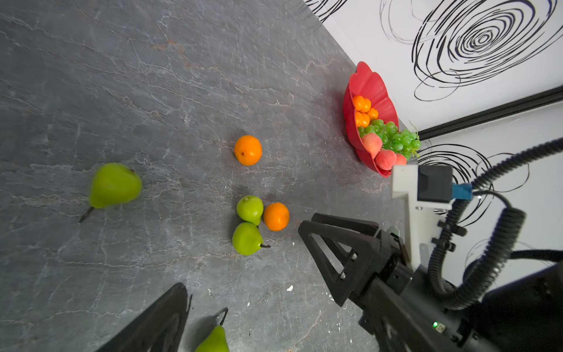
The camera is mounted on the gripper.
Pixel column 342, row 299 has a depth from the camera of eighteen centimetres.
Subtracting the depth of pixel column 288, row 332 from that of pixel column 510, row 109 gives thirty-nine centimetres.
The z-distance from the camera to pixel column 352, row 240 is eighteen centimetres.
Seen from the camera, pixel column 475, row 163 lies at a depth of sixty-nine centimetres.
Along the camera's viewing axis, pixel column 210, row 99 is twenty-four centimetres out.
